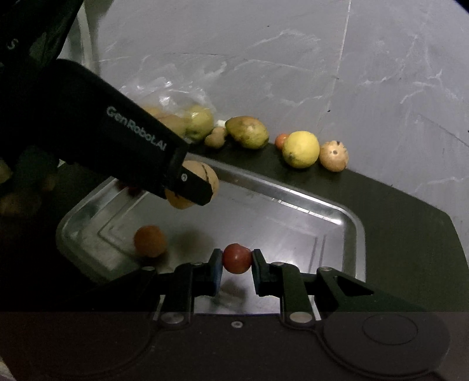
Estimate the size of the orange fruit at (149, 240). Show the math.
Physical size: about 3.0 cm
Edge pixels: (144, 225), (155, 257)
Size in the image = sqrt((155 - 144)^2 + (257 - 225)^2) = 34 px
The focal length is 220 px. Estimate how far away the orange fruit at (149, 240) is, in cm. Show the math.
Distance from the camera = focal length * physical size / size in the image = 220 * 3.0 / 34 = 19.4 cm
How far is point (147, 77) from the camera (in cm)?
37.0
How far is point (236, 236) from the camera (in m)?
0.221
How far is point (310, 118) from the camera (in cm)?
32.4
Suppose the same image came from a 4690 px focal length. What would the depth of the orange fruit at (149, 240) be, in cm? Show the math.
Distance from the camera = focal length * physical size / size in the image = 4690 * 3.0 / 34 = 413.8 cm
